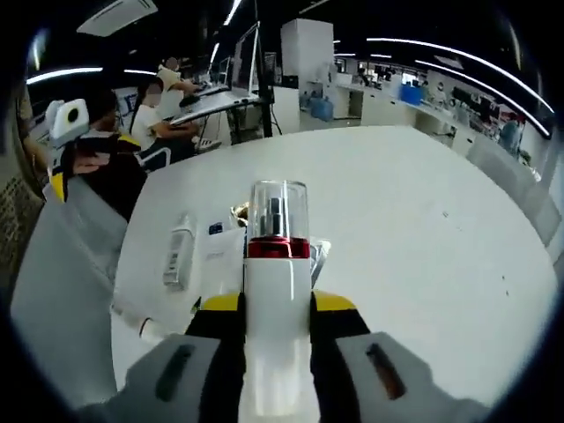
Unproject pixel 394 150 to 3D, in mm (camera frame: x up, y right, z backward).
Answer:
(187, 351, -471)

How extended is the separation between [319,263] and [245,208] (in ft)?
0.499

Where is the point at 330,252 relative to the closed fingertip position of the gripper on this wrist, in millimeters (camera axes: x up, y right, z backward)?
(1, 53, -103)

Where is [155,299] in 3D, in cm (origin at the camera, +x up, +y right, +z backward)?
(-11.6, -16.4, -18.2)

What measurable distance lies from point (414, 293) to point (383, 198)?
0.608ft

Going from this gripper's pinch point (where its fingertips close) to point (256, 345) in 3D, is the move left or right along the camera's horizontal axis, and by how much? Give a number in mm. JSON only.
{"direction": "left", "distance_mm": 24}

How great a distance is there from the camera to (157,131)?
44.83 inches

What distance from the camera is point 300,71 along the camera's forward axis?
3315mm

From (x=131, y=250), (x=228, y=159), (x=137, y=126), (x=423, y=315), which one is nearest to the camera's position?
(x=423, y=315)

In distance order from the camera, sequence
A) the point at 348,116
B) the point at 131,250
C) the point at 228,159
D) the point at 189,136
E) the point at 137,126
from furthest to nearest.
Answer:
1. the point at 348,116
2. the point at 189,136
3. the point at 137,126
4. the point at 228,159
5. the point at 131,250

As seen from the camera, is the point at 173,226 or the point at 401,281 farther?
the point at 173,226

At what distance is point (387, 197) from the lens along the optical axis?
304mm

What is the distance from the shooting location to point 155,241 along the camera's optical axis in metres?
0.258

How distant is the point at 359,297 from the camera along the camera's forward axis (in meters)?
0.180

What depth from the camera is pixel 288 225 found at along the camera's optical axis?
0.363ft

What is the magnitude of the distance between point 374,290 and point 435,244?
14.6 centimetres

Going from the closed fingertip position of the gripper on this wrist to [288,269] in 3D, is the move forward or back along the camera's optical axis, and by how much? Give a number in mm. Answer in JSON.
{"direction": "back", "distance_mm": 31}

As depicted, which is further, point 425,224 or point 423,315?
point 425,224

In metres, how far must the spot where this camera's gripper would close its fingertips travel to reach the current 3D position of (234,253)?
0.108

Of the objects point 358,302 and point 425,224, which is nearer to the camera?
point 358,302

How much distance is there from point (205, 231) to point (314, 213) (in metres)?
0.171

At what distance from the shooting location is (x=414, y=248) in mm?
216

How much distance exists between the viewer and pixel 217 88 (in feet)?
3.757

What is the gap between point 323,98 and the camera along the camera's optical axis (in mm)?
3059

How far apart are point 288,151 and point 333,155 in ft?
0.382

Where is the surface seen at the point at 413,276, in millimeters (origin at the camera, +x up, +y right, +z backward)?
(-86, 175, -185)
